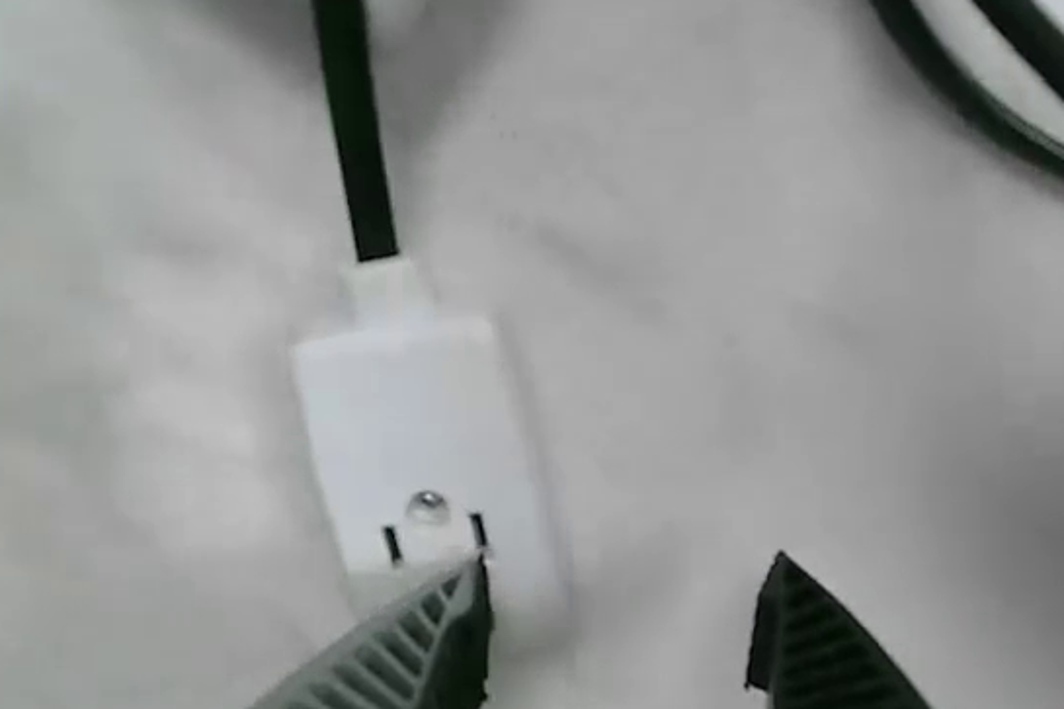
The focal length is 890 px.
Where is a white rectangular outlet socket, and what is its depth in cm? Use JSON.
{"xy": [410, 405], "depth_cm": 11.9}
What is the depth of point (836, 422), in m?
0.124
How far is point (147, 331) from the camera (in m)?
0.119
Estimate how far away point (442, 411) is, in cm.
12.0
